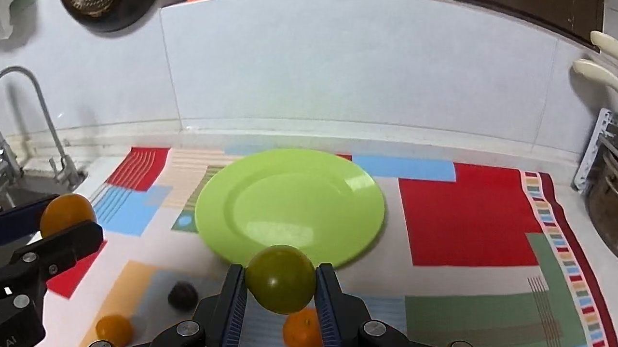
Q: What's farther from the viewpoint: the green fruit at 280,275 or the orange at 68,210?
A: The orange lies farther out.
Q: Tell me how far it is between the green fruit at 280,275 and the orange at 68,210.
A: Best guess: 5 inches.
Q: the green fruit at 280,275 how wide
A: 1 inch or so.
